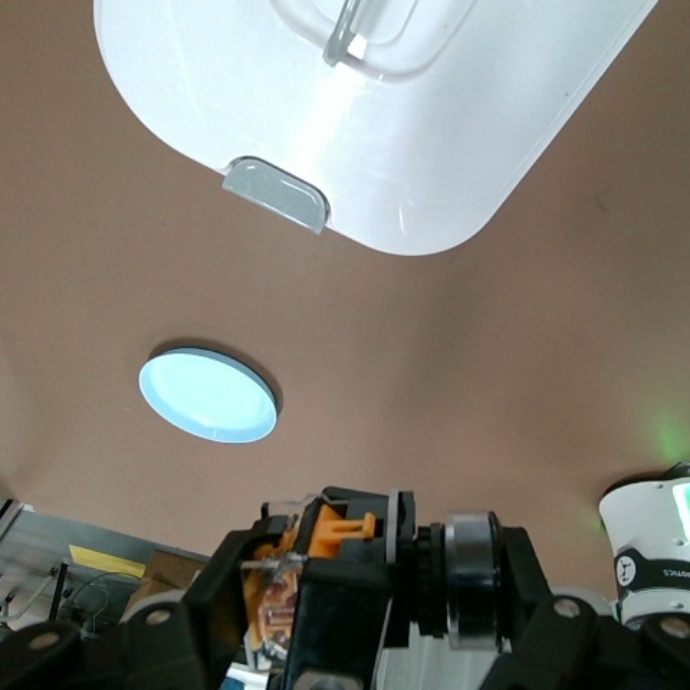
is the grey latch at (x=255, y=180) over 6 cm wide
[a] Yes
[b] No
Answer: b
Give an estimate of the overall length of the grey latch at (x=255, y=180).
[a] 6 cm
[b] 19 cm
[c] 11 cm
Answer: a
